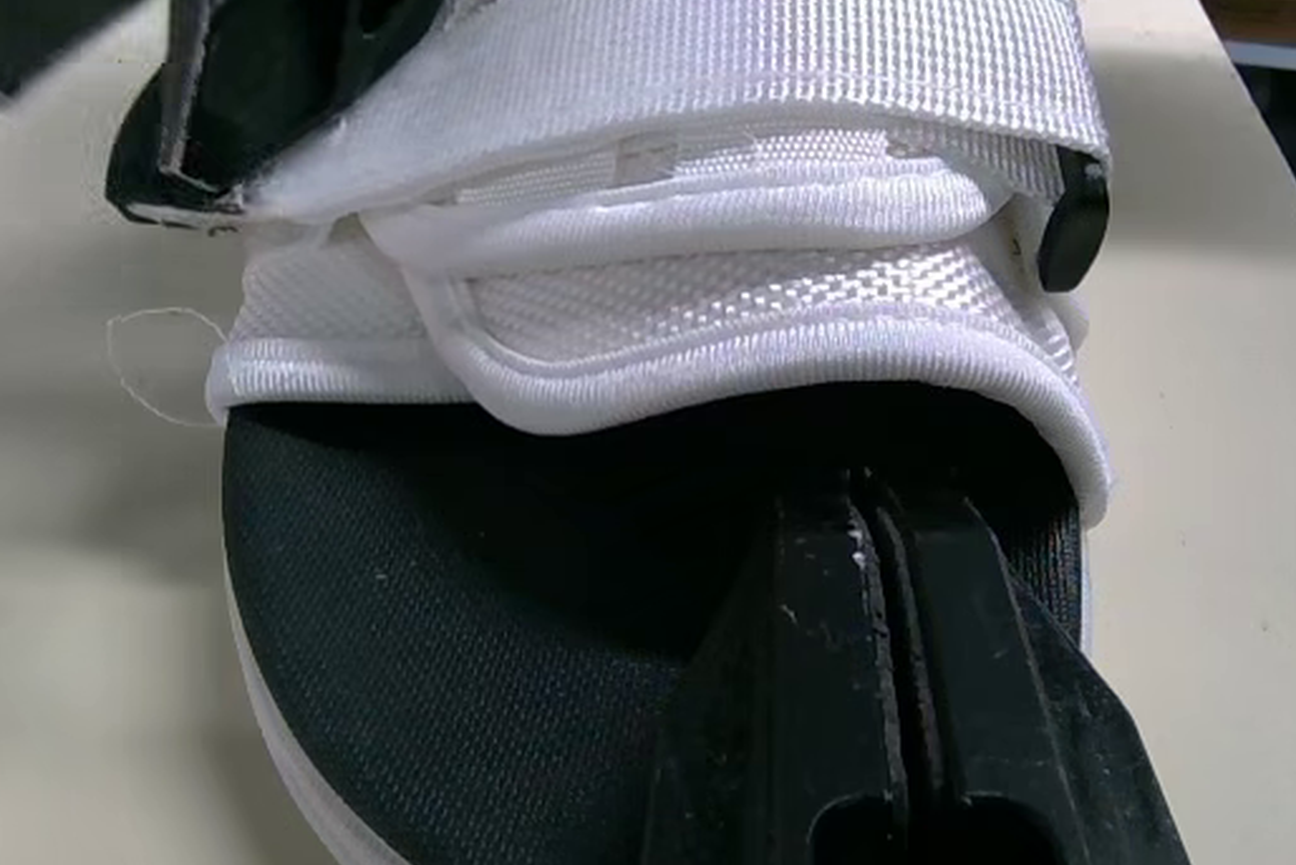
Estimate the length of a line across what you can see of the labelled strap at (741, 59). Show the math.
Actual span ≈ 7.0 cm
Edges: (394, 73), (1082, 46)
Apparent span = √((1082 − 394)² + (73 − 46)²) = 689 px
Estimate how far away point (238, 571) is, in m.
0.099
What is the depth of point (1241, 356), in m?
0.165
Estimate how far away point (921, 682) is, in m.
0.062
